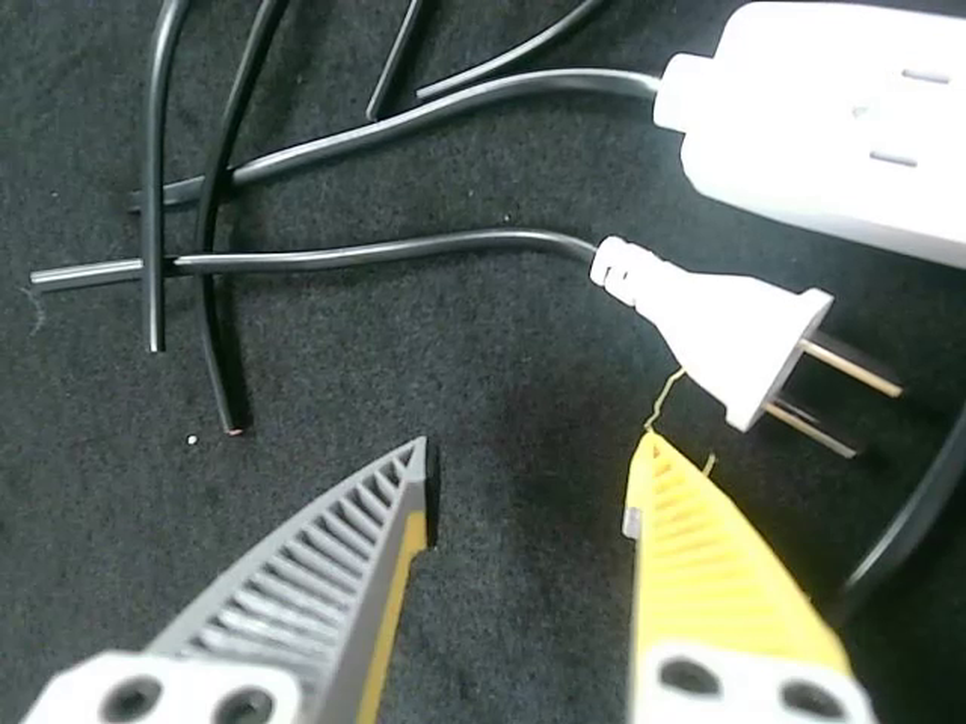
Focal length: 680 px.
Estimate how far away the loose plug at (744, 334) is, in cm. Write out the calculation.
True size ≈ 2.2 cm
Edge pixels: (725, 412), (759, 279)
Size in pixels = sqrt((759 - 725)^2 + (412 - 279)^2) = 137 px
Depth = focal length * true size / size in pixels = 680 * 2.2 / 137 = 10.9 cm
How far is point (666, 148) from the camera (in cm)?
12.9
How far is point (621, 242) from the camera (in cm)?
12.6
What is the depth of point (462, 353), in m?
0.141
